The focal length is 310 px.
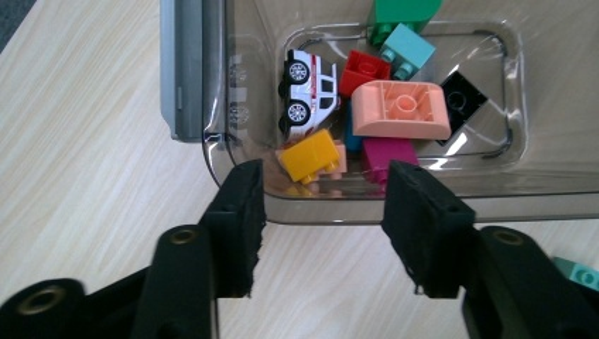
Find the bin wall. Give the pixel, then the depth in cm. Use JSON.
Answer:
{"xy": [506, 208], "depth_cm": 11.7}

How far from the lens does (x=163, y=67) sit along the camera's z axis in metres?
0.134

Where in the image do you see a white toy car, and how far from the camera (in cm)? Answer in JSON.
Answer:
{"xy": [307, 92], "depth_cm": 20.7}

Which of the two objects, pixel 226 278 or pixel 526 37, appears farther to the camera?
pixel 526 37

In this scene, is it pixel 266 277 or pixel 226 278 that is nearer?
pixel 226 278

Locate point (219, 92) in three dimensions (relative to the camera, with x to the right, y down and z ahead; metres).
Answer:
(-0.033, -0.032, 0.125)

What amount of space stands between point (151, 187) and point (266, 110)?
122 millimetres

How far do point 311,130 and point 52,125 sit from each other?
0.223m

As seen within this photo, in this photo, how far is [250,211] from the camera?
0.081 meters

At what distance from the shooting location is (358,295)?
24.4 cm

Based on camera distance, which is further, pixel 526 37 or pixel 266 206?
pixel 526 37

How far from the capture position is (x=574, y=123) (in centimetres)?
24.4

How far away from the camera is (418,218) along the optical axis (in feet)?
0.263

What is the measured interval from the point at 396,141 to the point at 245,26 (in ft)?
0.403

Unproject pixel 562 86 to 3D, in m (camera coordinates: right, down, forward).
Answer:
(0.213, -0.067, 0.245)

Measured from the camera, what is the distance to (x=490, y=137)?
245 mm

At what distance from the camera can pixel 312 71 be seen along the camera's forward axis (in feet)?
0.688

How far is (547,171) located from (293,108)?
0.208 meters

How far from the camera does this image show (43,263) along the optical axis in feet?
0.831

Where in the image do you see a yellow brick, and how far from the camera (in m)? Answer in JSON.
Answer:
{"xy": [308, 157], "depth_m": 0.203}
